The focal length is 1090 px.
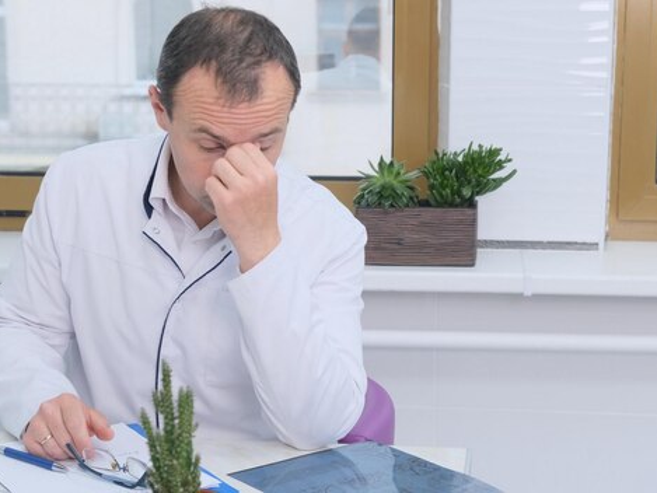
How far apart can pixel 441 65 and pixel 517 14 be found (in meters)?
0.22

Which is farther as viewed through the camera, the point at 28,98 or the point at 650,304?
the point at 28,98

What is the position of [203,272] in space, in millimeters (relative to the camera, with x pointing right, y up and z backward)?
(-190, -40, -1671)

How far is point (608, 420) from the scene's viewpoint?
2344mm

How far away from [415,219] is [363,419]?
2.38 feet

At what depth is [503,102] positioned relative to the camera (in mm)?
2388

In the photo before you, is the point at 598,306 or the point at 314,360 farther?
the point at 598,306

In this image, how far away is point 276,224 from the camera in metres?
1.55

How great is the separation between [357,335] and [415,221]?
66cm

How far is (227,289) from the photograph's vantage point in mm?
1643

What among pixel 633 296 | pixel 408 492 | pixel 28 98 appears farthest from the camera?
pixel 28 98

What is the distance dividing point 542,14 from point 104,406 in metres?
1.26

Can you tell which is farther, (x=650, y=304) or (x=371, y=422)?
(x=650, y=304)

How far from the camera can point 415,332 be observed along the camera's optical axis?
2316mm

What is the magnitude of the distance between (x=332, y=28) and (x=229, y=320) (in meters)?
1.09

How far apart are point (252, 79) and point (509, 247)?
43.1 inches

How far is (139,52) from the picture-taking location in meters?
2.64

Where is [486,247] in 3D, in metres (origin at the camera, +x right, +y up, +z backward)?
(0.36, 0.00, -2.48)

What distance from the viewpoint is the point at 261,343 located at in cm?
150

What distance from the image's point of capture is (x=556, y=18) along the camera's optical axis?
2.35 metres

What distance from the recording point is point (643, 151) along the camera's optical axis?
252cm

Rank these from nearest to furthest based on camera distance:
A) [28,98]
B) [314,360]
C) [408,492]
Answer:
[408,492] < [314,360] < [28,98]

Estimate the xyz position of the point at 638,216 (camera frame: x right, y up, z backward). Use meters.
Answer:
(0.73, 0.07, -2.55)
